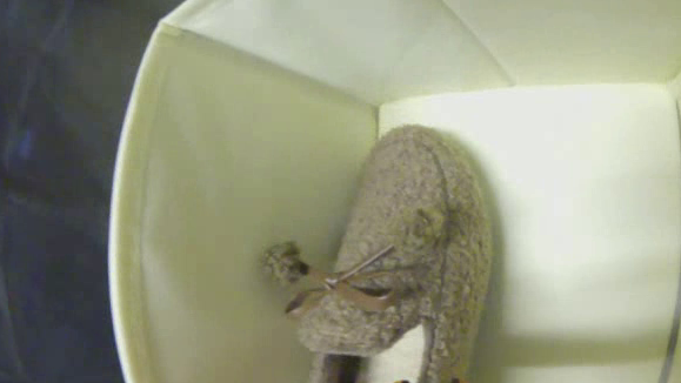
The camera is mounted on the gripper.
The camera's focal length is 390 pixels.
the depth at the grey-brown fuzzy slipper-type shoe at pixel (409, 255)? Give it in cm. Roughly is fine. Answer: 15 centimetres.
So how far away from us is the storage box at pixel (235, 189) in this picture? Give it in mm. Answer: 178 millimetres.
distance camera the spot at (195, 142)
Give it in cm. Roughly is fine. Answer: 16 centimetres.
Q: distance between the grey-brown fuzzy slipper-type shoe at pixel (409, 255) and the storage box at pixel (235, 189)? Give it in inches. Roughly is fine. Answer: 3 inches.
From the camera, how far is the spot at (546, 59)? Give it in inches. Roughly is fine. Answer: 6 inches.
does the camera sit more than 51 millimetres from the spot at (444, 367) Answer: Yes.
